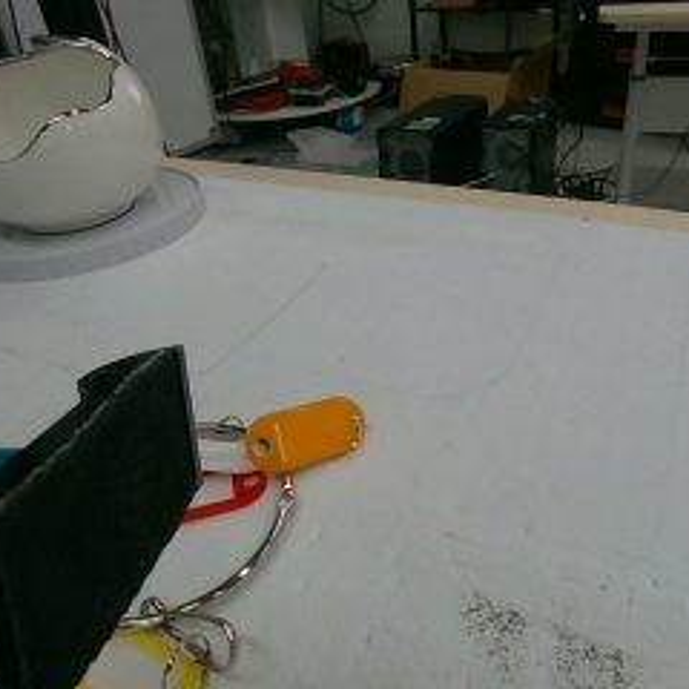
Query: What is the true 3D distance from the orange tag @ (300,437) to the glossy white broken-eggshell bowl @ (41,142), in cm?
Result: 25.4
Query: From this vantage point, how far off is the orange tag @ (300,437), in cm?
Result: 22.8
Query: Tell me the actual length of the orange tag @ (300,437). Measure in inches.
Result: 1.7
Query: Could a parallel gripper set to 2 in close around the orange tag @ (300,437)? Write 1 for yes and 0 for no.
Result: 1
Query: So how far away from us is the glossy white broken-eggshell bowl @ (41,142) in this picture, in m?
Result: 0.347
